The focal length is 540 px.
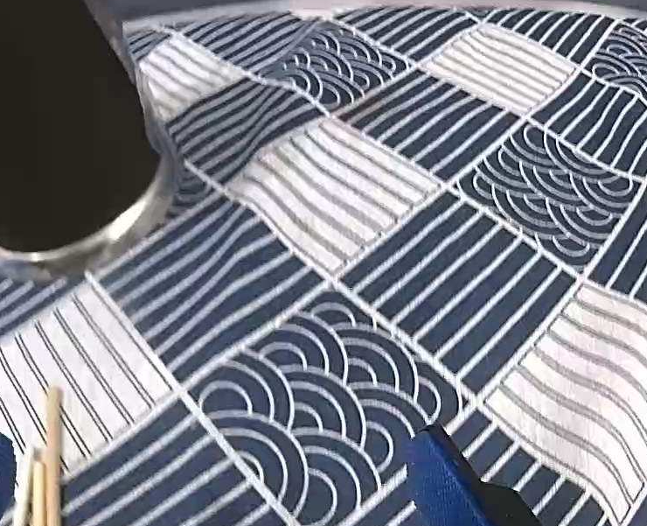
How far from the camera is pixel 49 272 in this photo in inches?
8.91

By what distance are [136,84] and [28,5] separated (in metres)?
0.072

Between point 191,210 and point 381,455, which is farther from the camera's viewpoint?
point 191,210

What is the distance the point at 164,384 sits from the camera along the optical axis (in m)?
0.191

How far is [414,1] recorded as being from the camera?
35.2 cm

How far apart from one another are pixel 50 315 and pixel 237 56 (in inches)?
8.24

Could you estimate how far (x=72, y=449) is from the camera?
0.579ft

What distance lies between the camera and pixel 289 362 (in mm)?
195

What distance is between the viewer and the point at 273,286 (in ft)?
0.707

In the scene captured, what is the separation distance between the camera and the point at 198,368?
0.194 meters

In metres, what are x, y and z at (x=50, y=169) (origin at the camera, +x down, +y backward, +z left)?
(-0.039, -0.193, 0.108)

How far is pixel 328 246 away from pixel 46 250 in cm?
12.8

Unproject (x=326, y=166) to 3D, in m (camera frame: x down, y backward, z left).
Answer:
(-0.046, -0.257, -0.002)

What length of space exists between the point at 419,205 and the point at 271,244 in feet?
0.227

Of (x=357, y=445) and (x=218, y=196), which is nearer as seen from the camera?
(x=357, y=445)

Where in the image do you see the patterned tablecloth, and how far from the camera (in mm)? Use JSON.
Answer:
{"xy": [511, 266], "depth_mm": 216}

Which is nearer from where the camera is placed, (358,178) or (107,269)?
(107,269)

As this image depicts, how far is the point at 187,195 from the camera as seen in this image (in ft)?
0.833
